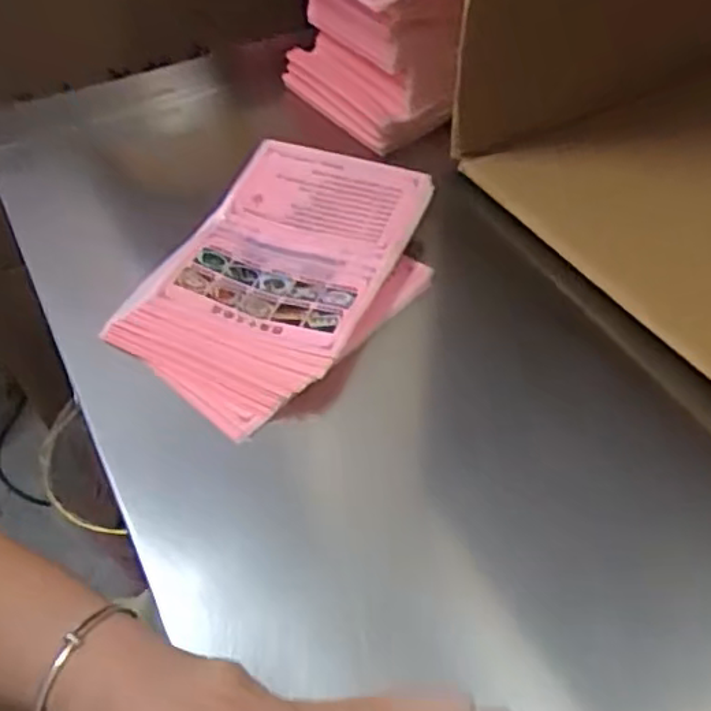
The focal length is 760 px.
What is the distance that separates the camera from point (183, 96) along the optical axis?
1.999ft

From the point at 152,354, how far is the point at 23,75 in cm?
47.1

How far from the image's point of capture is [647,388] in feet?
1.559

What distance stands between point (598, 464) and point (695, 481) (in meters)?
0.086

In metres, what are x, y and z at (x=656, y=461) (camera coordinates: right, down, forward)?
(0.194, 0.068, 0.490)

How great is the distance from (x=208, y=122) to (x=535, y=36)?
42.9 centimetres

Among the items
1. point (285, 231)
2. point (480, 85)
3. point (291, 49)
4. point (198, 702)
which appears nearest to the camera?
point (198, 702)

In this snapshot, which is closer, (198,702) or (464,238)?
(198,702)

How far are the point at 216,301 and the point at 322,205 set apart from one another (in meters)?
0.106

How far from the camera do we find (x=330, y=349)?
0.425 meters

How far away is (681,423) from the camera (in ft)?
1.513

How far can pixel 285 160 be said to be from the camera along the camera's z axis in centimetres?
52.5

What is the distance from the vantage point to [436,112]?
547mm

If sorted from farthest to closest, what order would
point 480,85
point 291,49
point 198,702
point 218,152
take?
point 218,152
point 291,49
point 480,85
point 198,702

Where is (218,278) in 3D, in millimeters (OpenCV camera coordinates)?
(-83, -47, 462)

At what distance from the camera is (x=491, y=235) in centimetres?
51.6

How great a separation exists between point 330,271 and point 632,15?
213mm

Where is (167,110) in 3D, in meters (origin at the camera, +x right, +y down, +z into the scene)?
(-0.156, -0.203, 0.629)

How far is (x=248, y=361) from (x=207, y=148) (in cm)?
39.8

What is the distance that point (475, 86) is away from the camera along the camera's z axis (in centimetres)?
43.3

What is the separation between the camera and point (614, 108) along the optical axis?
588 millimetres

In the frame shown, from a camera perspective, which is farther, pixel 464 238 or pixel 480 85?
pixel 464 238

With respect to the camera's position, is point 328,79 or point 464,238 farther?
point 328,79
